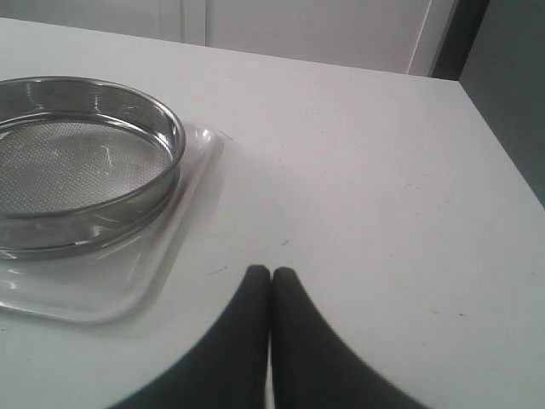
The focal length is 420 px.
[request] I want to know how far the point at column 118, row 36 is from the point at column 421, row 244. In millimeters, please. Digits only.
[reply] 582
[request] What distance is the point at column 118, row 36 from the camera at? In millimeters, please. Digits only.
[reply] 693
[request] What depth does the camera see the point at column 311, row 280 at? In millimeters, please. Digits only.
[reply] 322
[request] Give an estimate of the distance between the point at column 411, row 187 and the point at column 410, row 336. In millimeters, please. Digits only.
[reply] 182
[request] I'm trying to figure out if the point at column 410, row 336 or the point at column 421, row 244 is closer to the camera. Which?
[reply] point at column 410, row 336
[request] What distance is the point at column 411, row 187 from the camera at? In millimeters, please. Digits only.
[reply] 434
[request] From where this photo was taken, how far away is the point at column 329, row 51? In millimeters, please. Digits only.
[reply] 825
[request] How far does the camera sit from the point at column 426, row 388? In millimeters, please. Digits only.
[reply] 263
